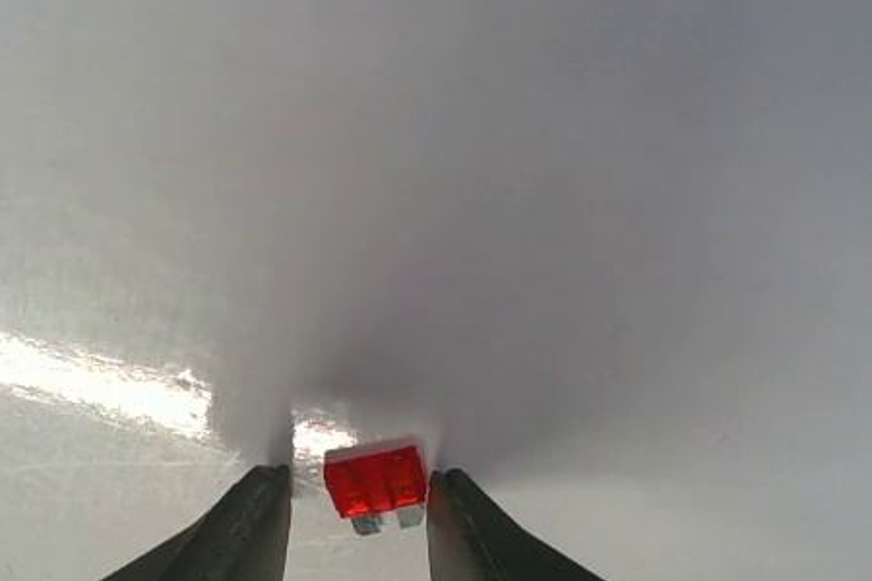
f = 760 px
What left-right shift would put the TCP in line with the red fuse @ [376, 481]?
=> Right: 0.7 centimetres
Give me the range from the camera to the red fuse @ [376, 481].
a: 14.9 centimetres b: 57.5 centimetres c: 29.3 centimetres d: 113.0 centimetres
=> a
